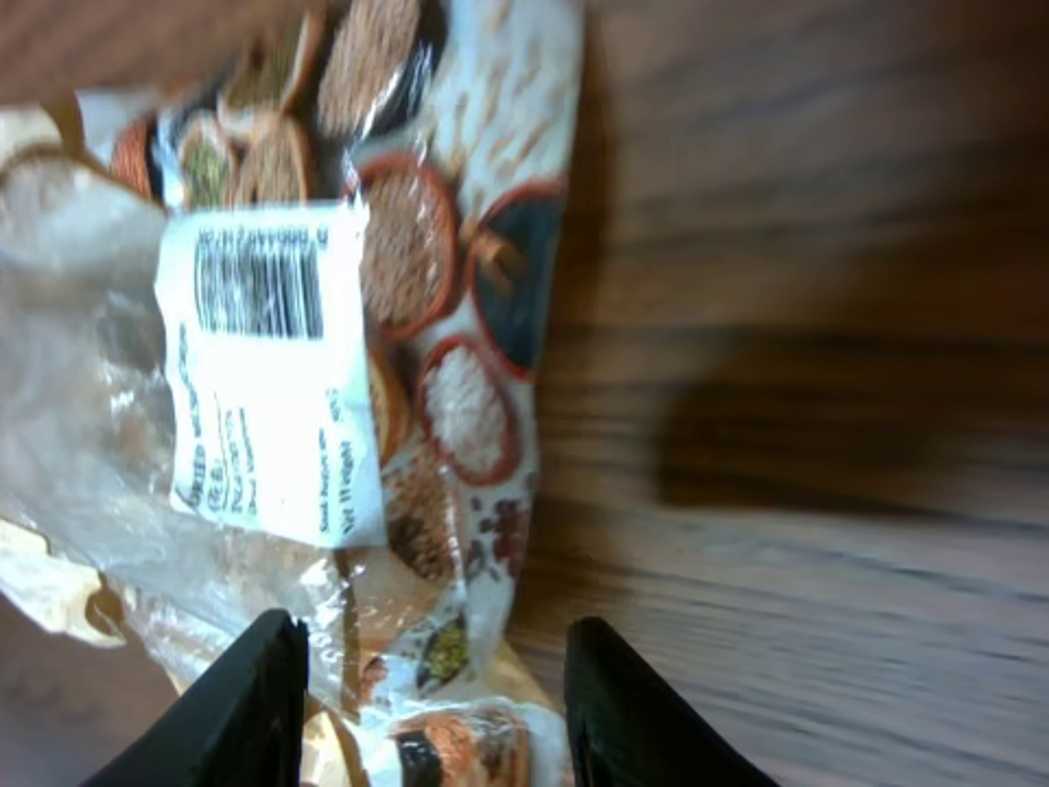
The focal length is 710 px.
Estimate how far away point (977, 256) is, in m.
0.075
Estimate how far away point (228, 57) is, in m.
0.117
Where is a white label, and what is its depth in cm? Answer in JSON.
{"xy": [276, 462], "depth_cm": 10.9}
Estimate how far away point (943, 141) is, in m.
0.073
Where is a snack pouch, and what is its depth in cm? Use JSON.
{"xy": [204, 280], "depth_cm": 10.6}
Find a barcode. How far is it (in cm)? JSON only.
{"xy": [256, 269], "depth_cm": 10.1}
